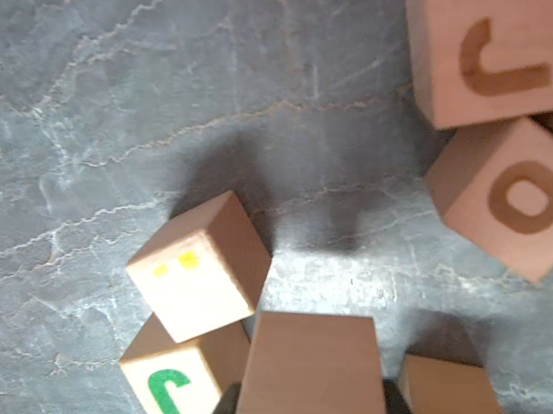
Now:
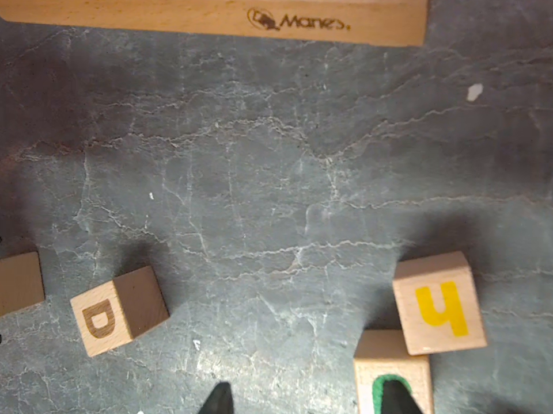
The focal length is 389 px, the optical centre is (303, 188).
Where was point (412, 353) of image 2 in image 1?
[178, 341]
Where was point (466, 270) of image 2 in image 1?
[203, 233]
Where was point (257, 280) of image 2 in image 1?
[22, 281]
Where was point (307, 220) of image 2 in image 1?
[45, 197]
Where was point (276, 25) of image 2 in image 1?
out of view
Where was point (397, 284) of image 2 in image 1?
[130, 270]
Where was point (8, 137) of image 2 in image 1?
out of view
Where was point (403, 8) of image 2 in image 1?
out of view
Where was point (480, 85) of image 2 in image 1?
out of view
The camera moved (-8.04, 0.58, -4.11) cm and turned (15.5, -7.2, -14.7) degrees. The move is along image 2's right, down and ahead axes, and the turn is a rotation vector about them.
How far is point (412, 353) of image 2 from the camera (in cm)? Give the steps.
Same point in image 1: (178, 341)
Lens distortion: small, but non-square pixels can throw off triangulation
Estimated depth ≈ 15.0 cm
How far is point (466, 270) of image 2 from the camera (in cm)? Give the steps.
Same point in image 1: (203, 233)
Lens distortion: small
With the camera's turn undone = (203, 233) rotated by (-15.5, 7.2, 14.7) degrees = (227, 320)
Shift in x = 227 - 466 = -239 px
Pixels from centre = 227 - 303 = -76 px
Depth = (focal length · move right - pixels from centre · move ahead) / shift = (389 · (-8.04) - (-76) · (-4.11)) / (-239) = (-3127.56 - 312.36) / (-239) = -3439.92 / (-239) = 14.4 cm
